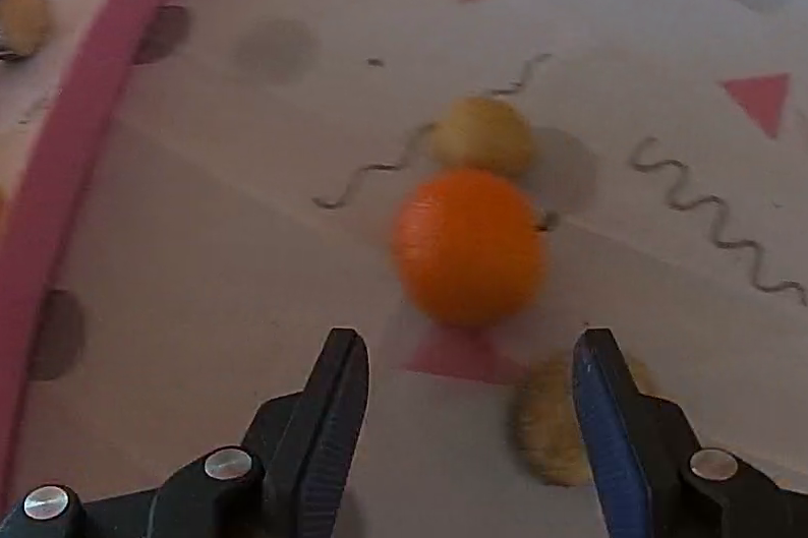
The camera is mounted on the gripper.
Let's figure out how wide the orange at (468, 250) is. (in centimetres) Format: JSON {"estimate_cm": 3.4}
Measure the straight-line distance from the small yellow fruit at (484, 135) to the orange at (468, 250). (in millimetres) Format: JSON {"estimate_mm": 40}
